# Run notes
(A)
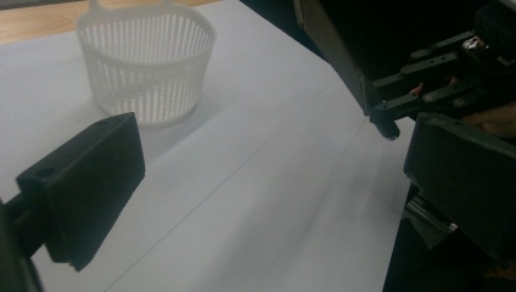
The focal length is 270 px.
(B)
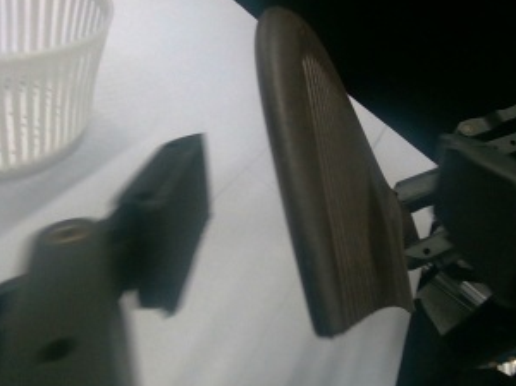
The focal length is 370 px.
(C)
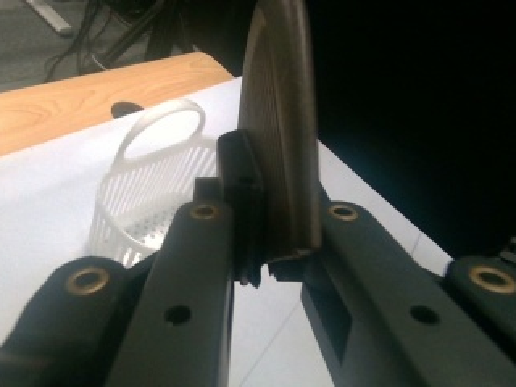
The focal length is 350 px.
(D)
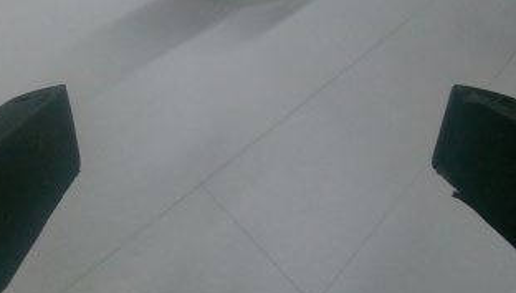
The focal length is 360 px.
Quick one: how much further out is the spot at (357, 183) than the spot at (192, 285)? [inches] 2.1 inches
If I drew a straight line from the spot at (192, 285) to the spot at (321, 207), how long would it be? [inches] 3.6 inches
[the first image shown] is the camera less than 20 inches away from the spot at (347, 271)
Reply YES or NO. YES
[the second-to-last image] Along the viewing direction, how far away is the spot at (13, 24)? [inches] 51.5 inches
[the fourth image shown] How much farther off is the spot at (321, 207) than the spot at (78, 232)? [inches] 1.6 inches
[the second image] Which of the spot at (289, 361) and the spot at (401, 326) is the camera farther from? the spot at (401, 326)
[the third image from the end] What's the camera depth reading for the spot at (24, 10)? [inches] 10.5 inches
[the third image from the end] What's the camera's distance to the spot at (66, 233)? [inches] 3.1 inches
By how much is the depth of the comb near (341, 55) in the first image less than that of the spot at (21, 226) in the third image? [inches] 3.7 inches
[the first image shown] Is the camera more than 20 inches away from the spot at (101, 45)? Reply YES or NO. NO
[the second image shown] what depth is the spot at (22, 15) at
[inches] 10.6 inches
